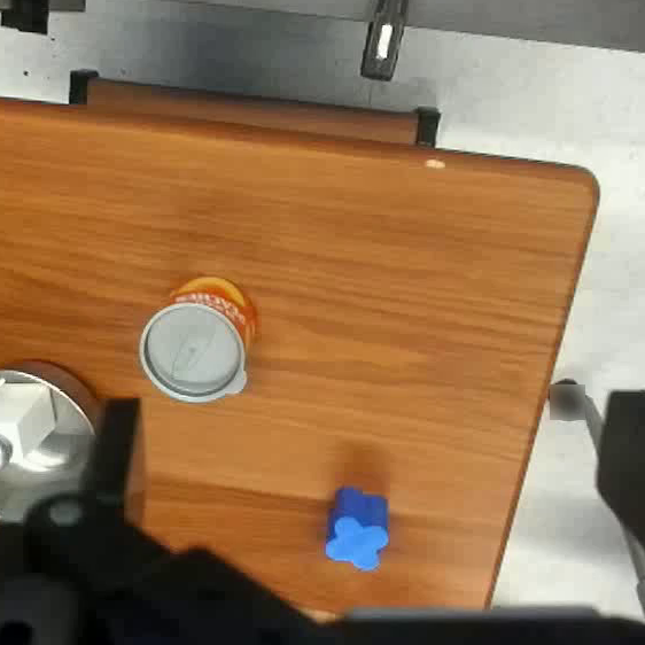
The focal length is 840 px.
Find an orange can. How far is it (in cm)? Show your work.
Pixel: (196, 341)
Opposite edges: (183, 401), (213, 277)
Size in the image = √((213 - 183)² + (401 - 277)²) = 128 px
Physical size ≈ 8.1 cm
Depth = focal length × physical size / size in the image = 840 × 8.1 / 128 = 53.2 cm
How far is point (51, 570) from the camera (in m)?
0.11
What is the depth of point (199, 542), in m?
0.63
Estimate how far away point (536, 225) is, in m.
0.50
